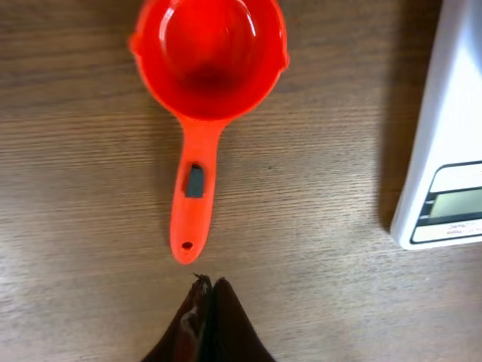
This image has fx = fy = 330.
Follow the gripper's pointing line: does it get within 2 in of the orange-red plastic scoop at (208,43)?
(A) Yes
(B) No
B
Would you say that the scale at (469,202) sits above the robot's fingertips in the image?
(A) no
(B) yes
B
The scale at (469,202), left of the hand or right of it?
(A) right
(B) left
A
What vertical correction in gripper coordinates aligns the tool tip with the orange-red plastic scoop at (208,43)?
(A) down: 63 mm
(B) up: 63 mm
B
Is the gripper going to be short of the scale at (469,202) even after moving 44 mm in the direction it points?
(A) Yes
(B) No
A
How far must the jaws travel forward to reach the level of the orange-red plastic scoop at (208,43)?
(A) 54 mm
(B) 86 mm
B
